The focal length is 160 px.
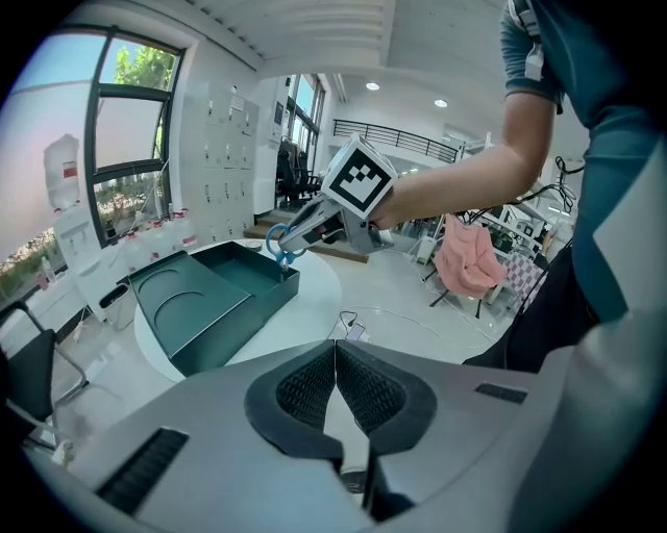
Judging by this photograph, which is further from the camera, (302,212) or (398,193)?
(302,212)

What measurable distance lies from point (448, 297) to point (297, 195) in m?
3.565

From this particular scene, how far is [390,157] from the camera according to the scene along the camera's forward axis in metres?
6.985

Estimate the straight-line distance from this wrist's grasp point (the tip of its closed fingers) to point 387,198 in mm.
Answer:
166

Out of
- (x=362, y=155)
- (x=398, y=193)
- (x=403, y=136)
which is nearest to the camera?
(x=362, y=155)

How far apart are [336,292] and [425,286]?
1.928m

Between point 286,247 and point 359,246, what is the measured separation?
0.117 m

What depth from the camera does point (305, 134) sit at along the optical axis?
5012 millimetres

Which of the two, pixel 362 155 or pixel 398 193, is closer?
pixel 362 155

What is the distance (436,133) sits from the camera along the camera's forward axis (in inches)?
224.30

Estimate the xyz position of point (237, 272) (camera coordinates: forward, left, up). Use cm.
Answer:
(37.6, 24.4, -2.8)

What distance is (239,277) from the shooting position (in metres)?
0.360

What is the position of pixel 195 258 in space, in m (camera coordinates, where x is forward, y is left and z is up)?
(0.311, 0.326, 0.007)

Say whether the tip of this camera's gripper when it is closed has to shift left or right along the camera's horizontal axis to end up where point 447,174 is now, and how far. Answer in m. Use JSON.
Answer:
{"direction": "right", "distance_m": 0.139}

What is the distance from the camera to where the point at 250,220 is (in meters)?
2.381

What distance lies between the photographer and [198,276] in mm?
228

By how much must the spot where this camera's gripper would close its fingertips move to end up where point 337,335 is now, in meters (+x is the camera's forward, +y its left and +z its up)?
(0.967, -0.039, -0.486)

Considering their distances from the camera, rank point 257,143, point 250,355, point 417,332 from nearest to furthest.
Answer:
point 250,355 → point 417,332 → point 257,143

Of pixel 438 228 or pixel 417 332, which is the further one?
pixel 438 228

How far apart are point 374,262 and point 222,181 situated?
2.290 metres

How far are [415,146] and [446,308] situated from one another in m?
8.452

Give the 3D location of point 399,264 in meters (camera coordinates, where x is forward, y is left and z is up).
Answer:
(2.292, -1.054, -0.053)

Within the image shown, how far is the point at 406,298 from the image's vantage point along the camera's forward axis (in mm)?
1592

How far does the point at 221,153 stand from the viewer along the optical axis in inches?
55.55

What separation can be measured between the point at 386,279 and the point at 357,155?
1.887m

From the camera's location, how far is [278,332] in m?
0.248

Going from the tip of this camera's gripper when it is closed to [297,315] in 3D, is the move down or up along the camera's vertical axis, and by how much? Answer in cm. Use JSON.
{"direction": "down", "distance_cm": 5.1}
